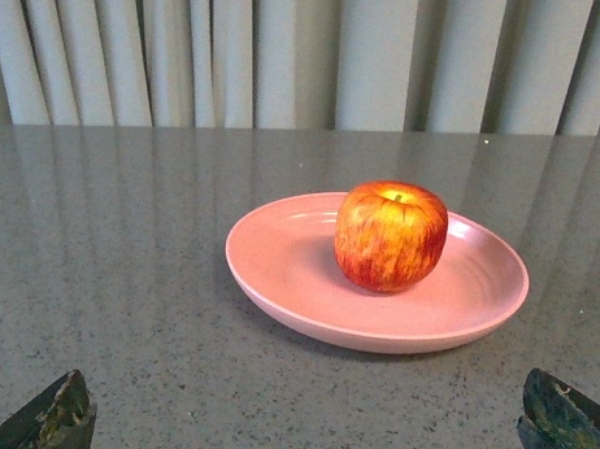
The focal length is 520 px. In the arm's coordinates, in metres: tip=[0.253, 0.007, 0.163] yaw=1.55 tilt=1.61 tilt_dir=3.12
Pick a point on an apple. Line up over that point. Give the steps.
Apple: pixel (390, 229)
Where the gripper would land: below the picture
Offset right in the picture ≈ 0.074 m
Offset up in the picture ≈ 0.196 m
Picture right, in the arm's axes = (cos(yaw), sin(yaw)) = (cos(1.55), sin(1.55)) = (0.021, 1.000)
Picture up, in the arm's axes = (-sin(yaw), cos(yaw)) = (-1.000, 0.021)
Move = offset right × picture right + offset up × picture up = 0.074 × (0.021, 1.000) + 0.196 × (-1.000, 0.021) = (-0.194, 0.078) m
Goal = tip + move = (0.253, 0.007) + (-0.194, 0.078) = (0.059, 0.085) m
Length of the move = √((-0.194)² + 0.078²) = 0.209 m
Lined up to begin with (within 0.02 m)? 0.209 ≥ 0.02, so no
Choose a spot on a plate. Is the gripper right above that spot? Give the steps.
Plate: pixel (281, 247)
Where the gripper would land: below the picture
Offset right in the picture ≈ 0.017 m
Offset up in the picture ≈ 0.267 m
Picture right, in the arm's axes = (cos(yaw), sin(yaw)) = (cos(1.55), sin(1.55)) = (0.021, 1.000)
Picture up, in the arm's axes = (-sin(yaw), cos(yaw)) = (-1.000, 0.021)
Move = offset right × picture right + offset up × picture up = 0.017 × (0.021, 1.000) + 0.267 × (-1.000, 0.021) = (-0.267, 0.023) m
Goal = tip + move = (0.253, 0.007) + (-0.267, 0.023) = (-0.014, 0.030) m
Length of the move = √((-0.267)² + 0.023²) = 0.268 m
Lined up (within 0.02 m)? 0.268 ≥ 0.02, so no
